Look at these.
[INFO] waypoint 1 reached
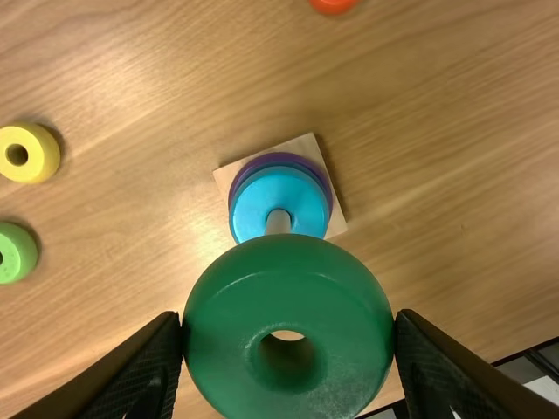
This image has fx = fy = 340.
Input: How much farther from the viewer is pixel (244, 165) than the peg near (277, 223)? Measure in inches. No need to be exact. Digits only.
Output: 3
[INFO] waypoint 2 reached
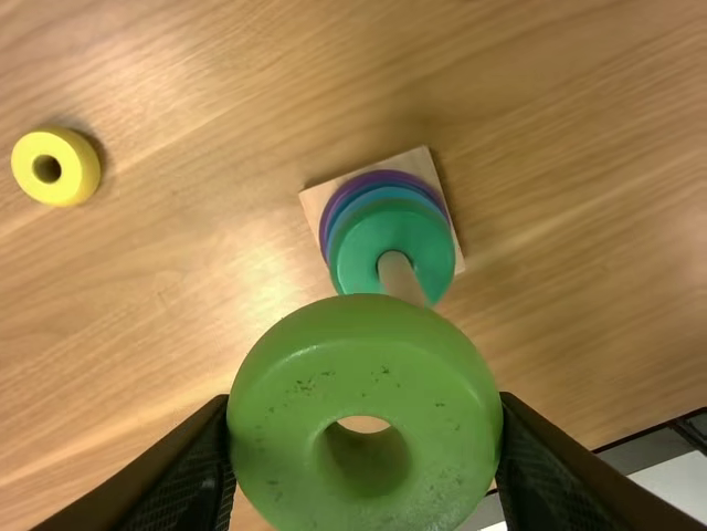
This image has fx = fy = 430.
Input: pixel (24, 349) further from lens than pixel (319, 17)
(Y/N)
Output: Y
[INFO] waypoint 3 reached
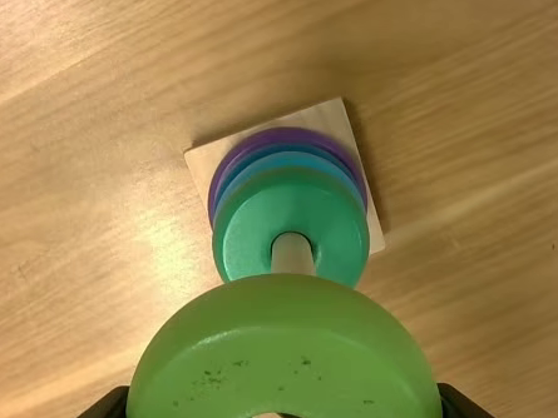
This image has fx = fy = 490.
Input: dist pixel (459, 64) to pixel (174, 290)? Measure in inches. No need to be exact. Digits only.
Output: 8
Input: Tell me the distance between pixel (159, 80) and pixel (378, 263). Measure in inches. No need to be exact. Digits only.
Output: 6
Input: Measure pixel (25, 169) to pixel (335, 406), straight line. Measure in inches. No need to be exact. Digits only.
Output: 10
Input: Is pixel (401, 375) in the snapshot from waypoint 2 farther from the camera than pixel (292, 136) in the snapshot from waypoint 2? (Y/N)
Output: N
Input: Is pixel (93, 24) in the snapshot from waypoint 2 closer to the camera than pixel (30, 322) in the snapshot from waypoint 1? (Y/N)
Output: Y
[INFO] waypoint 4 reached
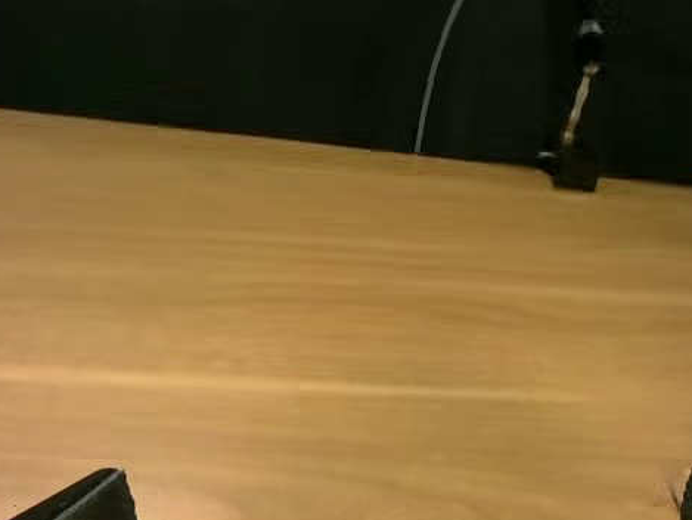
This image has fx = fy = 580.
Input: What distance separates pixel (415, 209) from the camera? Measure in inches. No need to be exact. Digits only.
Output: 20
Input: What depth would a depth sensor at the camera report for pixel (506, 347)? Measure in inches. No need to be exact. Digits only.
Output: 14
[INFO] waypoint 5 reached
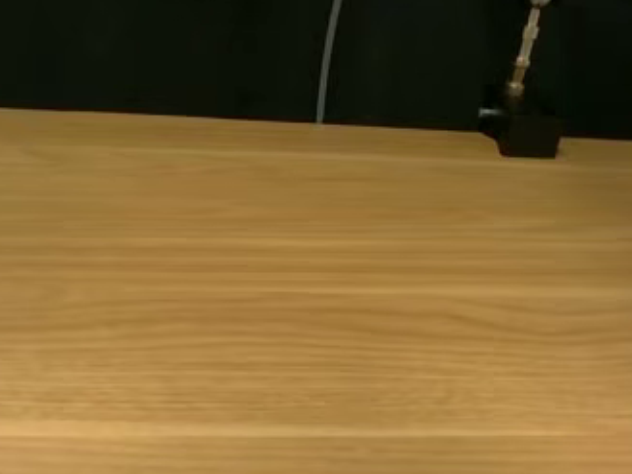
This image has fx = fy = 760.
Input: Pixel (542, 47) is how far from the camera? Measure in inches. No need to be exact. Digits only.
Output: 29
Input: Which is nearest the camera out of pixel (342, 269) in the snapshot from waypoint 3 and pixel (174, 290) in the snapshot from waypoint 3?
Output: pixel (342, 269) in the snapshot from waypoint 3
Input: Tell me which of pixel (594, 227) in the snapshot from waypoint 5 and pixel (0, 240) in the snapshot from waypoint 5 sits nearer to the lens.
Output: pixel (0, 240) in the snapshot from waypoint 5
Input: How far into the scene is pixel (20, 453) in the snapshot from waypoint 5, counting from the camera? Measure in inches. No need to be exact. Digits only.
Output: 11
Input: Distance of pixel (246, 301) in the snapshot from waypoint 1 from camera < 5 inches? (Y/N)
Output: Y
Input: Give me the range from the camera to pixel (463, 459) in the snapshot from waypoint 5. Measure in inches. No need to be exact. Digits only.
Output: 12
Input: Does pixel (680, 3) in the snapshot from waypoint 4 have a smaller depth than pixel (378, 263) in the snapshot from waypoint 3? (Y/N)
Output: N
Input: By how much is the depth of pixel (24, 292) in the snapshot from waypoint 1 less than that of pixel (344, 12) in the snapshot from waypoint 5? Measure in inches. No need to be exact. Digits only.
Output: 14
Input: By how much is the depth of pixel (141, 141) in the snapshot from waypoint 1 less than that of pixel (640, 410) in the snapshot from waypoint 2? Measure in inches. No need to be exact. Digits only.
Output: 2
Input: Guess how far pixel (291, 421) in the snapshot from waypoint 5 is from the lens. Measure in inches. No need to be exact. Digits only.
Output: 13
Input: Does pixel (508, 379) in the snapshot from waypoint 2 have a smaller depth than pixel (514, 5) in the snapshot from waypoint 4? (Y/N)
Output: Y
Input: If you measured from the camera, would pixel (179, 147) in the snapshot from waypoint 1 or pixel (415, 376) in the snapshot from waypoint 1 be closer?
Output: pixel (415, 376) in the snapshot from waypoint 1
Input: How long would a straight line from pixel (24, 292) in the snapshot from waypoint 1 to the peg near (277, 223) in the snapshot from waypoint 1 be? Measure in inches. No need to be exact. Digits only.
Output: 11
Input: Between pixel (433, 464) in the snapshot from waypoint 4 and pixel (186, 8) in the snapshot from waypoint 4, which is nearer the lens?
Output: pixel (433, 464) in the snapshot from waypoint 4
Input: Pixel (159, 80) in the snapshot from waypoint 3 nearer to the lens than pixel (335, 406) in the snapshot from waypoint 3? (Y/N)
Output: N
